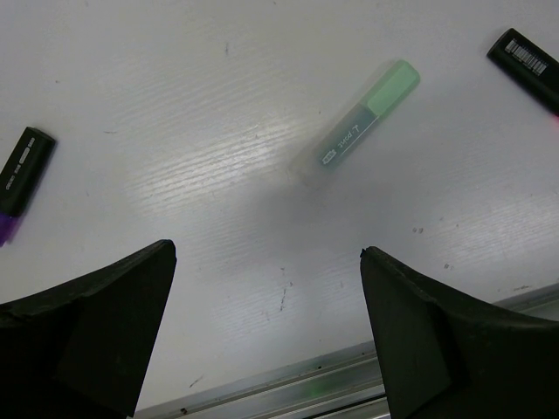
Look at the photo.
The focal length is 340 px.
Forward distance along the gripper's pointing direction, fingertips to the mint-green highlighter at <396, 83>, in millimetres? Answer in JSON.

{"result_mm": 156}

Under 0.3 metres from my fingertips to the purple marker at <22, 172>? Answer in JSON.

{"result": true}

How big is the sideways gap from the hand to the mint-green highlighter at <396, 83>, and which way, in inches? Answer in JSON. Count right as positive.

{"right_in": 3.6}

